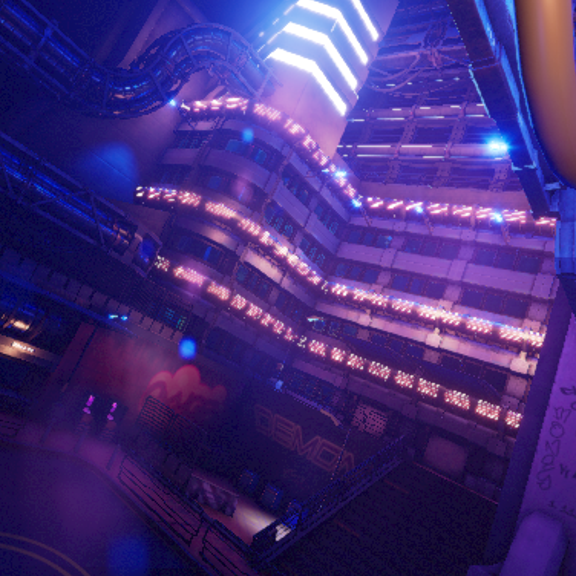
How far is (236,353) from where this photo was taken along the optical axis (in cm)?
3482

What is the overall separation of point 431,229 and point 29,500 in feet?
99.5

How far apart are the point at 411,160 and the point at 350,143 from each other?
8.76 m

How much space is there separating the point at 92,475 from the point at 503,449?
71.2 ft

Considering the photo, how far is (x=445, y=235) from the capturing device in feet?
119

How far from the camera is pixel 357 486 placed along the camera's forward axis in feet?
82.1

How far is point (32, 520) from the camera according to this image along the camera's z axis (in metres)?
14.4

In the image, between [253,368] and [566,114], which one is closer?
[566,114]

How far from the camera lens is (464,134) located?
4803 cm

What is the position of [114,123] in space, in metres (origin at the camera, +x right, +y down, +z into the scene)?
(-12.34, -11.71, 32.17)

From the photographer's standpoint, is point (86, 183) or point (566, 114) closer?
point (566, 114)

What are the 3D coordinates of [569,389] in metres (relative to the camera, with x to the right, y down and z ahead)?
(8.78, 3.05, 17.61)

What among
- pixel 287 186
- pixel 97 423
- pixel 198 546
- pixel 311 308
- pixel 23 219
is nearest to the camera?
pixel 198 546

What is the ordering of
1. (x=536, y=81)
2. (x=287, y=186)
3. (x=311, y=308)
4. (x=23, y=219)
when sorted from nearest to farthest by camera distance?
(x=536, y=81)
(x=23, y=219)
(x=287, y=186)
(x=311, y=308)

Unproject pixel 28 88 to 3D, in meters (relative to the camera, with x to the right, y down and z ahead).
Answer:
(-22.56, -17.37, 38.11)

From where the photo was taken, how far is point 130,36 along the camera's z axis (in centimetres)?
3143

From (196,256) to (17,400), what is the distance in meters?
13.4

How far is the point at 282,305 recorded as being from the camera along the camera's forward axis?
124ft

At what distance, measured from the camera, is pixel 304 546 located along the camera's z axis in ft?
70.0

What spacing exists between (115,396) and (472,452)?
2034 cm

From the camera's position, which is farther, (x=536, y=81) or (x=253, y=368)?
(x=253, y=368)

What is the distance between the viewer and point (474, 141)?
47.4 meters

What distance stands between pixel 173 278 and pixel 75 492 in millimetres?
14750
